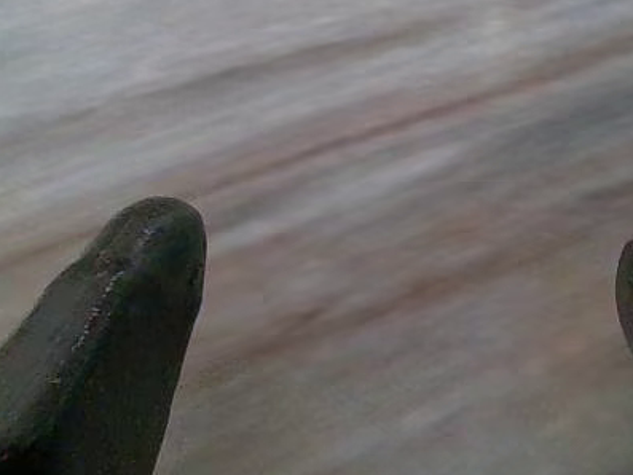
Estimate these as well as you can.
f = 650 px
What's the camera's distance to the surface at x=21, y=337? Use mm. 68 mm
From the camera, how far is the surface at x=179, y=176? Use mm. 143 mm
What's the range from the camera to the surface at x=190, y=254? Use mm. 97 mm
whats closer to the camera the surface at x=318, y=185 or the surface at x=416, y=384 the surface at x=416, y=384
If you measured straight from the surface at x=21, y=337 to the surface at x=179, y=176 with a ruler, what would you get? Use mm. 78 mm
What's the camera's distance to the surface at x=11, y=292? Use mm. 126 mm
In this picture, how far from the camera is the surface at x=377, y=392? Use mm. 106 mm
